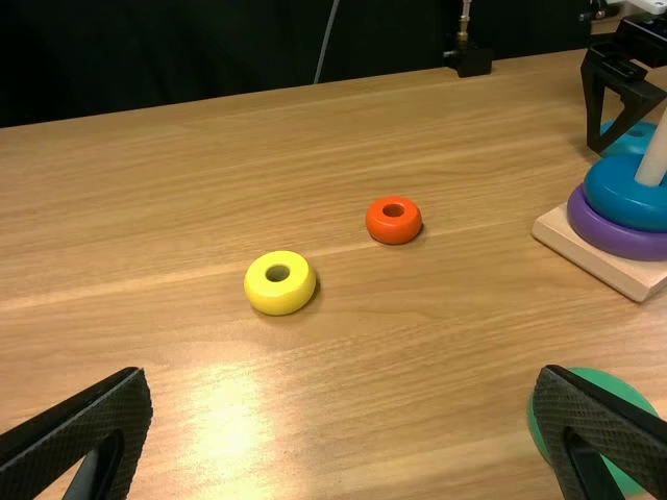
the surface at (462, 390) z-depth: 8.8 inches.
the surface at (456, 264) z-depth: 11.7 inches.
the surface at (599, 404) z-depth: 2.6 inches.
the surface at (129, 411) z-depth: 2.9 inches.
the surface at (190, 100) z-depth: 28.6 inches.
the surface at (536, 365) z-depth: 9.1 inches.
